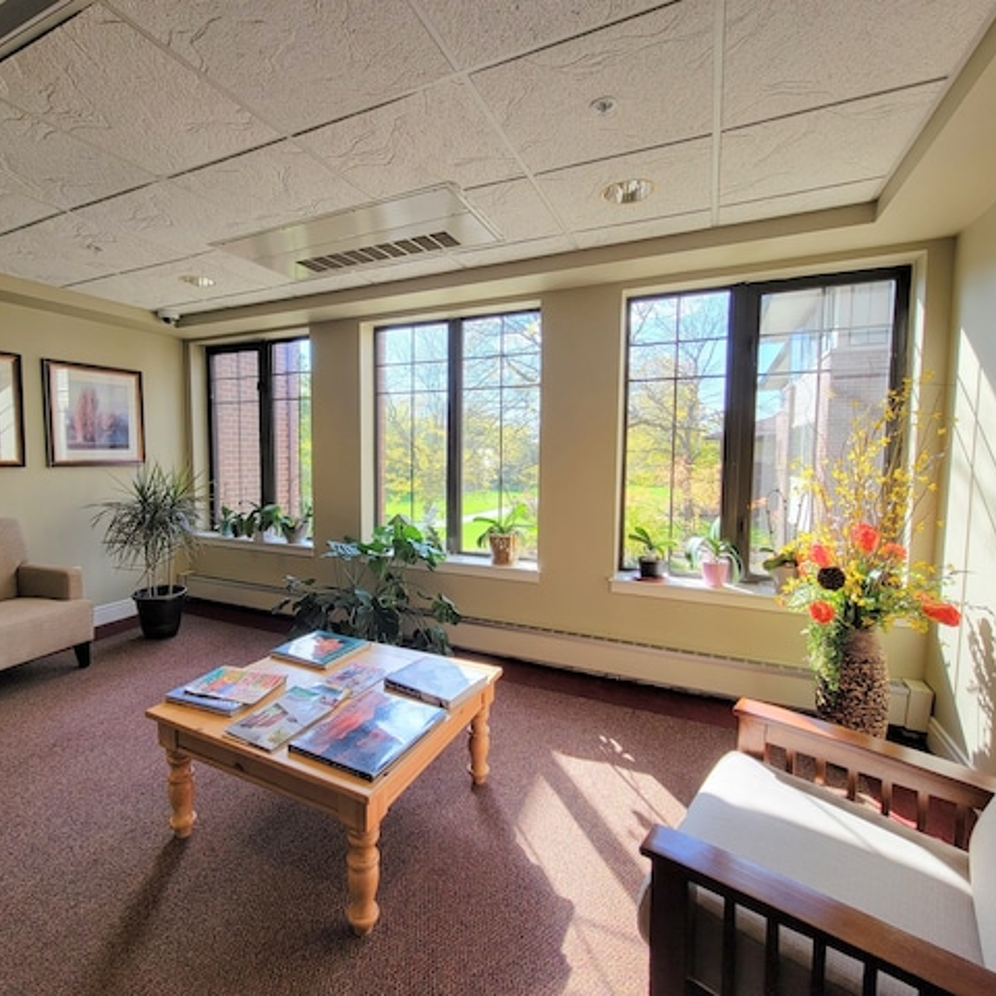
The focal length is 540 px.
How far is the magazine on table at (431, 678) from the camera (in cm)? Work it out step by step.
Edges: (385, 681), (489, 674)
Real size: about 38.3 cm
Size in pixels = sqrt((489 - 385)^2 + (681 - 674)^2) = 104 px
Depth = focal length * real size / size in pixels = 540 * 38.3 / 104 = 198.9 cm
